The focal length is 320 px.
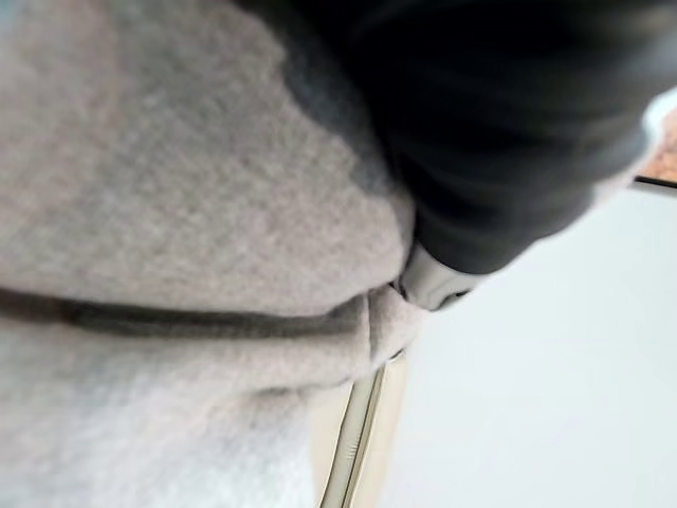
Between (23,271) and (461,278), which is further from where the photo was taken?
(461,278)

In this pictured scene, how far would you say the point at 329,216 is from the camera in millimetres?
69

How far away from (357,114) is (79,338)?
66 millimetres

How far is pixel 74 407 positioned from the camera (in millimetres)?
53

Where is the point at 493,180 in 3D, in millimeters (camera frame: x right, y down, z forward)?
(28, -16, 61)

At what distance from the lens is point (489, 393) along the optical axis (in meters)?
0.894

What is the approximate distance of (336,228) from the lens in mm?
70

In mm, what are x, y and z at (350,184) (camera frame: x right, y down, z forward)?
(1, -17, 68)

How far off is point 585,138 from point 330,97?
4.6 centimetres

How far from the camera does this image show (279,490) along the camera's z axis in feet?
0.250

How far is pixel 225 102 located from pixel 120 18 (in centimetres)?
1.7

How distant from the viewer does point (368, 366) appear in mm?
94

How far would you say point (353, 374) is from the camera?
0.089m

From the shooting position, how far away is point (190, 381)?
2.46 inches

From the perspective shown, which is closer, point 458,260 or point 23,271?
point 23,271

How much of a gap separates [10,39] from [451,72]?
64 mm

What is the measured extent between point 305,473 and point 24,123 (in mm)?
89

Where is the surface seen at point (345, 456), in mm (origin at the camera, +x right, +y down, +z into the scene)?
(-7, 474, 786)

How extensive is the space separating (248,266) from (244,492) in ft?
0.170

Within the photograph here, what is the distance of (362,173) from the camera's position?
69 mm
